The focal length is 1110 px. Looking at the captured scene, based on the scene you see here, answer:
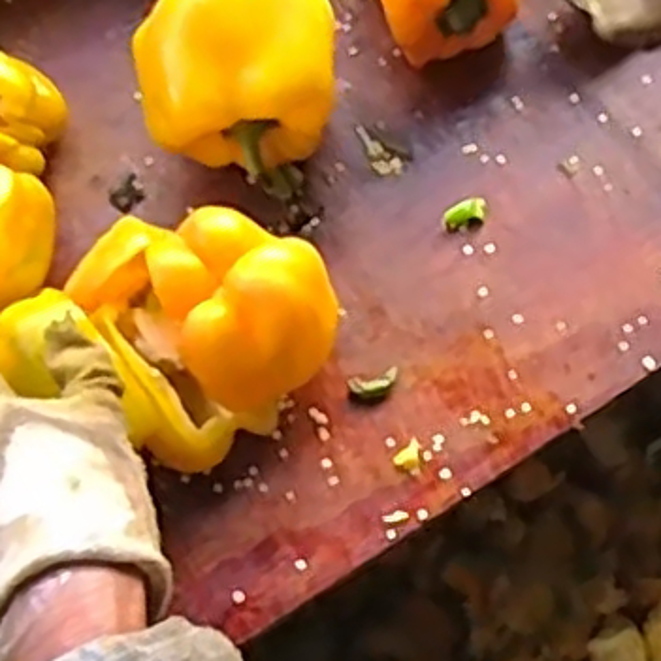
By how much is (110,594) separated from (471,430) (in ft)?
0.714

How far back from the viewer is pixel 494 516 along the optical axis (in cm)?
72.7

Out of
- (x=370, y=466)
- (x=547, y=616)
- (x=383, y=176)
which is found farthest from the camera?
(x=547, y=616)

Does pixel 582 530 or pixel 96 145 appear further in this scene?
pixel 582 530

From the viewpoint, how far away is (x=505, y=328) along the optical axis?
0.541 meters

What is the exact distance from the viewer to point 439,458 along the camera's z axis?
1.688 ft

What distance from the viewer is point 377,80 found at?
1.993 feet

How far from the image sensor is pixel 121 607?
355mm

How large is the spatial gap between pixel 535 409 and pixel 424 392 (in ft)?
0.173

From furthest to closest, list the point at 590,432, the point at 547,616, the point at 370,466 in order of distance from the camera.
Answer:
1. the point at 590,432
2. the point at 547,616
3. the point at 370,466

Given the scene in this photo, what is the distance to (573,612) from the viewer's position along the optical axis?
67.4cm

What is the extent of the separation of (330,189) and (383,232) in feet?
0.120

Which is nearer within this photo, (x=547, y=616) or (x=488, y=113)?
(x=488, y=113)

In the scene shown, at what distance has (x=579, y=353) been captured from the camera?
1.753ft

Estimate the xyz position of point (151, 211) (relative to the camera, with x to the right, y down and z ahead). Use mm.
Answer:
(-93, -62, 576)

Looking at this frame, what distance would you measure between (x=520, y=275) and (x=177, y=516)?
20.5cm

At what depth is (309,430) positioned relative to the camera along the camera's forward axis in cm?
52.2

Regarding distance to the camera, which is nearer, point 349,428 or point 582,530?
point 349,428

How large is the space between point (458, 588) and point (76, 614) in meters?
0.376

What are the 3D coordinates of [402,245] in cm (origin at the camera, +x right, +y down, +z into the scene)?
(3.6, -4.3, 56.4)

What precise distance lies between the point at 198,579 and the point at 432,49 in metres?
0.303

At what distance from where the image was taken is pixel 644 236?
21.83 inches

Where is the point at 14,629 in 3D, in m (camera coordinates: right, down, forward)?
(-0.102, 0.097, 0.357)
